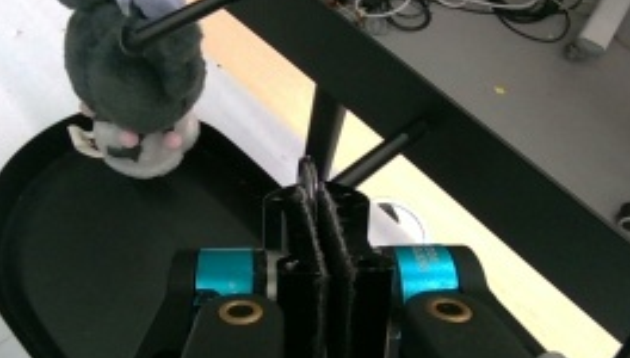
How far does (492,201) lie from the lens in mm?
131

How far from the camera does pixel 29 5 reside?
37.6 cm

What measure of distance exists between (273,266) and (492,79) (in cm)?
136.2

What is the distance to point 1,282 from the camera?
0.261 meters

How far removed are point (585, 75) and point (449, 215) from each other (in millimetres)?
1224

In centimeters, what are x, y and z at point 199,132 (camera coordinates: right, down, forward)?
(-7.2, -2.9, 31.6)

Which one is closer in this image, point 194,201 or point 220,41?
point 194,201

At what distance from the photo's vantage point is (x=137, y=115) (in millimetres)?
222

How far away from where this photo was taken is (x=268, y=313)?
6.9 centimetres

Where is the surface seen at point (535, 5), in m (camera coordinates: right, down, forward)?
(0.585, -0.461, 1.488)

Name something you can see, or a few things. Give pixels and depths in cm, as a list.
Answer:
- black oval tray (27, 235): 28.5 cm
- black bar (468, 127): 12.6 cm
- grey plush toy (127, 68): 20.7 cm

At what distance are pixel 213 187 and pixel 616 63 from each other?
142.7cm

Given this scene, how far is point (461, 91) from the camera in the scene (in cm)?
131.7

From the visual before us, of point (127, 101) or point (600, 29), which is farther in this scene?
point (600, 29)

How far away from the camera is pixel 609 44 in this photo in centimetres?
147.1

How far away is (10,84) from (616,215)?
1.216 m

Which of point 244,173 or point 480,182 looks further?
point 244,173

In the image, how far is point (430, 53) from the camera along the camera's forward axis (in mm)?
1366
